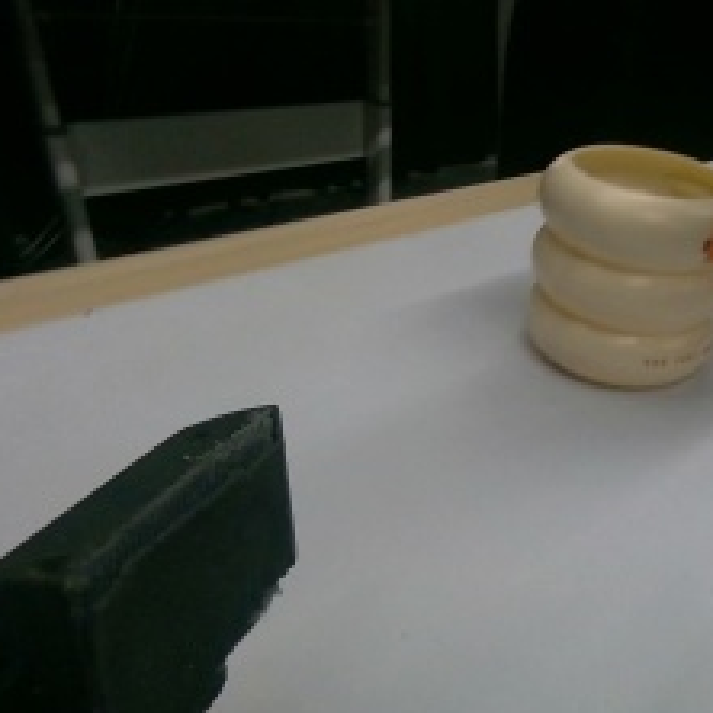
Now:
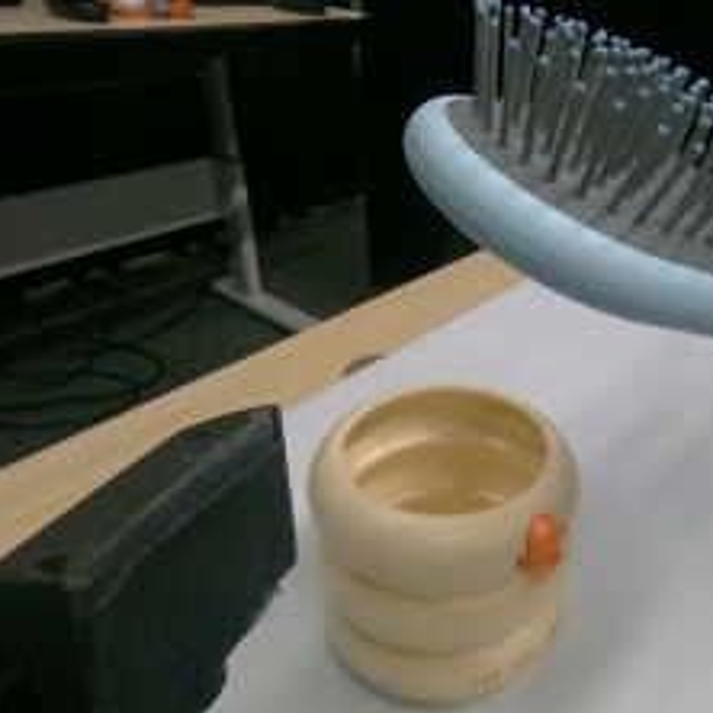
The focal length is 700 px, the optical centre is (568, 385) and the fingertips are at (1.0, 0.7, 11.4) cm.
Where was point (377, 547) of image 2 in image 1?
[597, 216]
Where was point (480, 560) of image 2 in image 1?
[674, 237]
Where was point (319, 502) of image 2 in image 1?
[551, 190]
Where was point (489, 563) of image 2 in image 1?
[682, 242]
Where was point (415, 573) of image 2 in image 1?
[622, 238]
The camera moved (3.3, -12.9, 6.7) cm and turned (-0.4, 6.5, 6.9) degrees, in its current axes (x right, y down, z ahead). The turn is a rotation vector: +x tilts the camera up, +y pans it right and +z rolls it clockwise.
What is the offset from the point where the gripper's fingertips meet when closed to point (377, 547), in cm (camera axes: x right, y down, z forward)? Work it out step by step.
Match in image 1: (597, 216)
Lens distortion: small
Corrected for the turn = (597, 216) rotated by (0.4, -6.5, -6.9) degrees = (497, 213)
Disparity in y = 213 - 547 = -334 px
Pixels from centre = 213 - 385 = -172 px
Depth = (focal length * move down - pixels from centre * move ahead) / disparity = (700 * (-12.9) - (-172) * 6.7) / (-334) = (-9030 - (-1152.4)) / (-334) = -7877.6 / (-334) = 23.6 cm
Right of the camera = (x - centre x) * depth / focal length = (377 - 568) * 23.6 / 700 = -6.4 cm
Down from the camera = (y - centre y) * depth / focal length = (547 - 385) * 23.6 / 700 = 5.5 cm
From the fingertips = (right, down, depth) - fingertips = (-6.4, 5.5, 23.6) - (1.0, 0.7, 11.4) = (-7.4, 4.8, 12.2) cm
Would the fingertips close on that exact spot? no
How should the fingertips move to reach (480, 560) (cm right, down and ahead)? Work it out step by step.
Match in image 1: (674, 237)
Lens distortion: small
Corrected for the turn = (674, 237) rotated by (0.4, -6.5, -6.9) degrees = (575, 226)
Disparity in y = 226 - 560 = -334 px
Pixels from centre = 226 - 385 = -159 px
Depth = (focal length * move down - pixels from centre * move ahead) / disparity = (700 * (-12.9) - (-159) * 6.7) / (-334) = (-9030 - (-1065.3)) / (-334) = -7964.7 / (-334) = 23.8 cm
Right of the camera = (x - centre x) * depth / focal length = (480 - 568) * 23.8 / 700 = -3.0 cm
Down from the camera = (y - centre y) * depth / focal length = (560 - 385) * 23.8 / 700 = 6.0 cm
From the fingertips = (right, down, depth) - fingertips = (-3.0, 6.0, 23.8) - (1.0, 0.7, 11.4) = (-4.0, 5.3, 12.4) cm
Would the fingertips close on that exact spot? no
